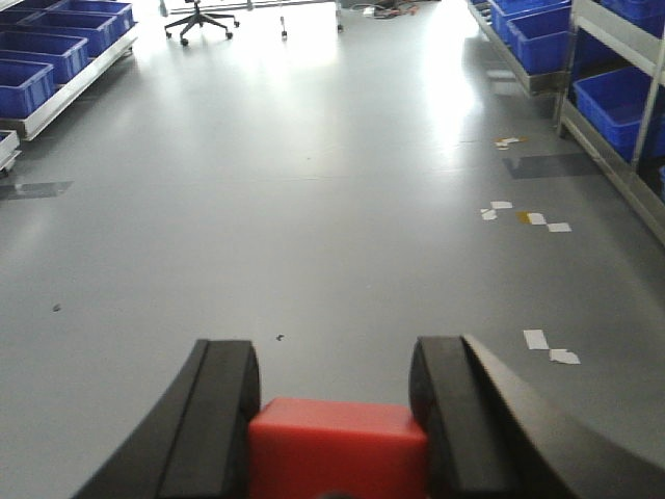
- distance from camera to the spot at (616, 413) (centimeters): 119
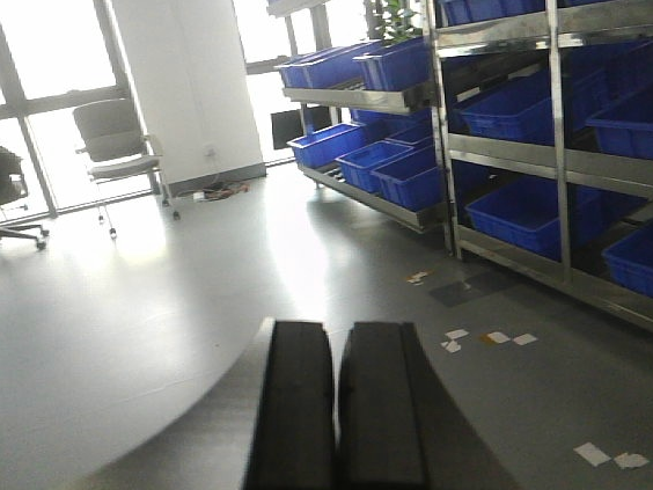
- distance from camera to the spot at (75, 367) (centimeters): 216
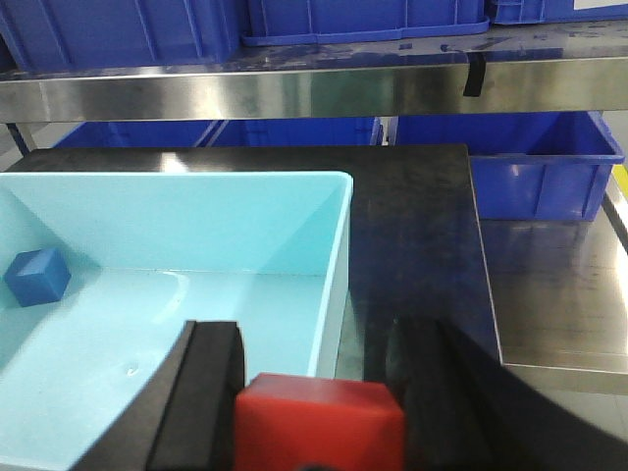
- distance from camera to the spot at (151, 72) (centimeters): 63
